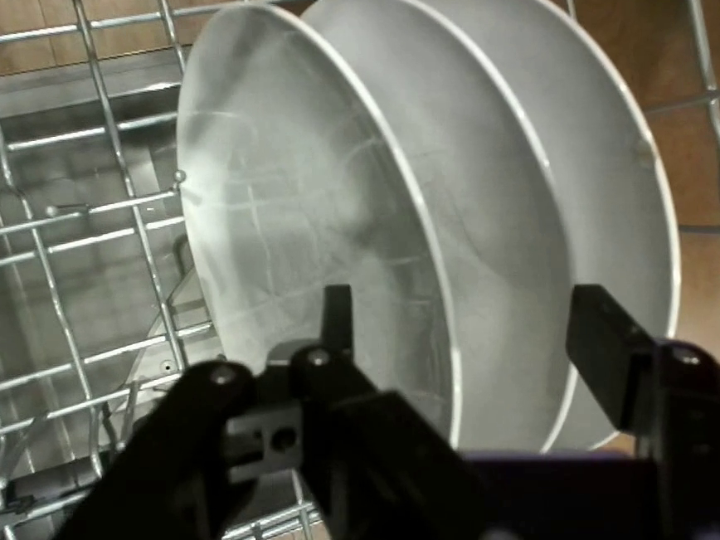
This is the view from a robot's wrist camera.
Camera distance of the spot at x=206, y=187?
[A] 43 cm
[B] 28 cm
B
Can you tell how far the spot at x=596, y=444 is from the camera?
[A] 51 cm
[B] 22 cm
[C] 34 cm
B
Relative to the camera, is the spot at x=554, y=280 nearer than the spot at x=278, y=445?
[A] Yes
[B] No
B
